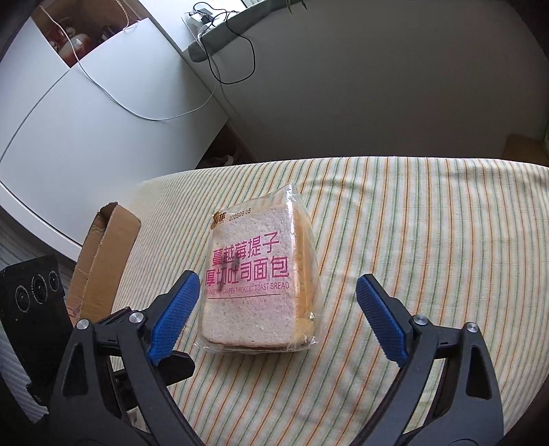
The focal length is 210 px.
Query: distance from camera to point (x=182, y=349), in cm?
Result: 15.9
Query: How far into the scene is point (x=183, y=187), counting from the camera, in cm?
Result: 30.1
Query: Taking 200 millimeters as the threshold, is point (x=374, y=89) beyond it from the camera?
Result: yes
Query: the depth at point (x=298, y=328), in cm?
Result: 10.1
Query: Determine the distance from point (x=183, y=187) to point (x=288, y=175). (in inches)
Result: 7.1
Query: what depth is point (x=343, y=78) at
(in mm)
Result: 410
